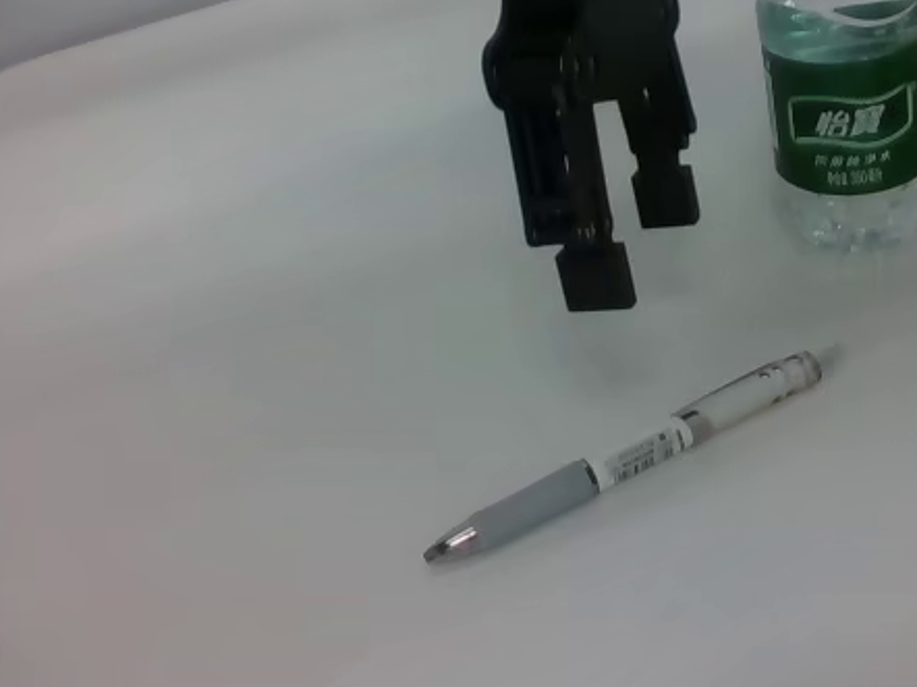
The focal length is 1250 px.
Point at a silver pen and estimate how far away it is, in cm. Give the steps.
Pixel: (791, 374)
Endpoints: (425, 560), (836, 352)
Apparent size = sqrt((836 - 425)**2 + (560 - 352)**2) = 461 px
Actual size ~ 15.3 cm
Distance = focal length * actual size / apparent size = 1250 * 15.3 / 461 = 41.5 cm
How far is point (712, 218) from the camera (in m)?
0.510
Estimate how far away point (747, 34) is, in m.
0.654
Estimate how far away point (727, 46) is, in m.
0.646
